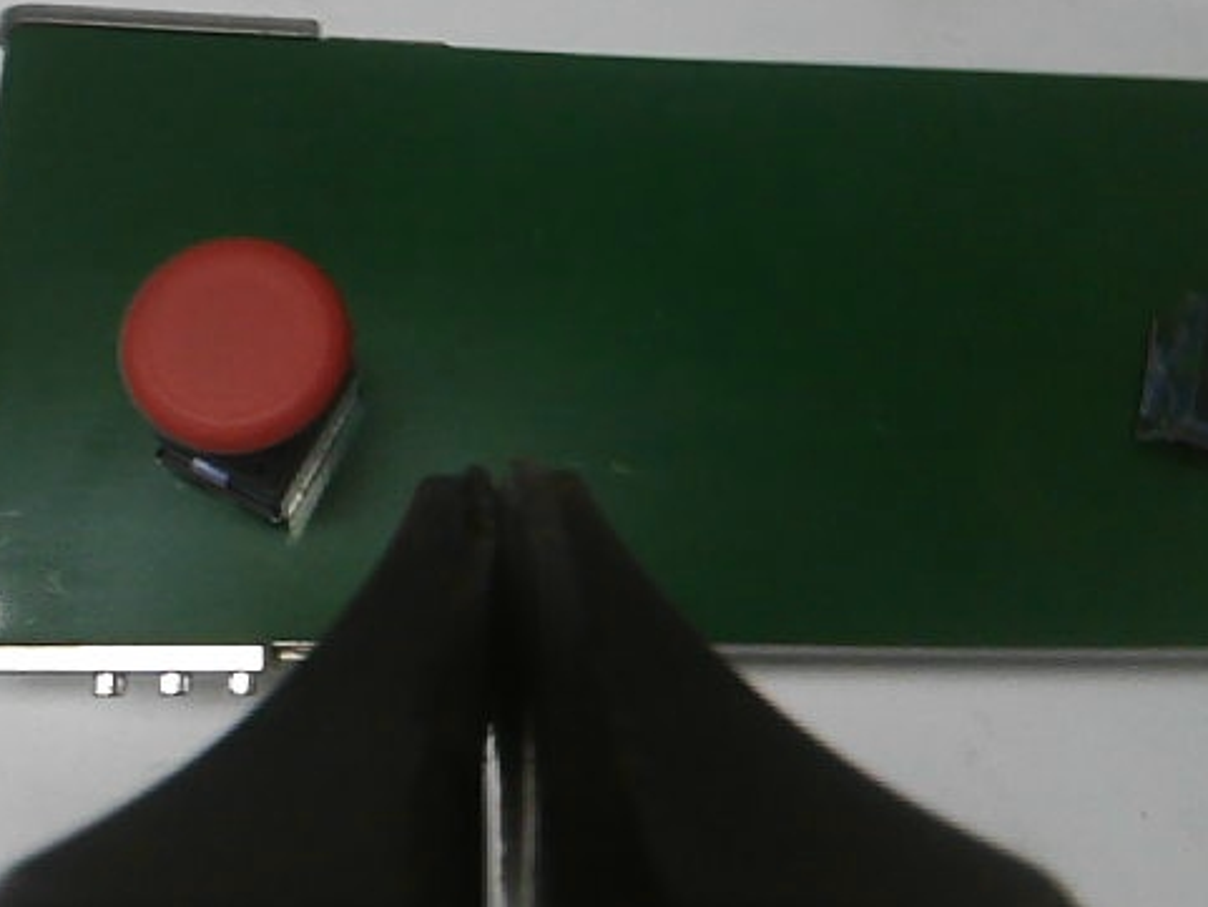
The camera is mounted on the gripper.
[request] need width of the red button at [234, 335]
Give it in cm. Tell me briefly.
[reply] The red button at [234, 335] is roughly 4.1 cm across.
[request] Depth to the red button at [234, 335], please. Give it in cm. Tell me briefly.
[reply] The red button at [234, 335] appears at a camera distance of 22.2 cm.
